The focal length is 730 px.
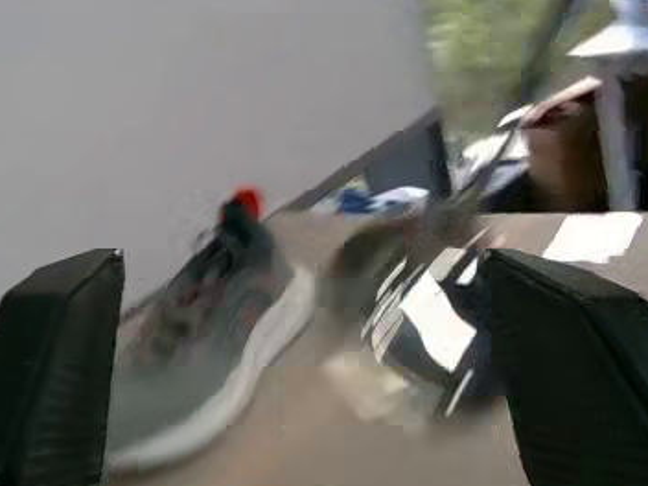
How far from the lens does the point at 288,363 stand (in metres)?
0.570

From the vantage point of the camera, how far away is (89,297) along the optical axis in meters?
0.082

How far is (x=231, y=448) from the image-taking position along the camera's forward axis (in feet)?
1.596

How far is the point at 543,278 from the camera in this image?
91 mm

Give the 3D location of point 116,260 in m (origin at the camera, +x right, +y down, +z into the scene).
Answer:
(-0.029, 0.002, 0.099)

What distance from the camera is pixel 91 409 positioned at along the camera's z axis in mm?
80

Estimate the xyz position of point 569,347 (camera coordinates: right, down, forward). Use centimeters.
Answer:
(2.6, 1.1, 8.3)

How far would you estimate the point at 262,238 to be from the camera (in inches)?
23.78

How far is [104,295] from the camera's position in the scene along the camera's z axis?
9.0cm

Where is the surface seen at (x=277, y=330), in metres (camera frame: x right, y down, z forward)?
(-0.038, 0.069, 0.578)

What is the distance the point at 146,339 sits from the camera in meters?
0.539

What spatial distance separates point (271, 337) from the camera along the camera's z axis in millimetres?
573
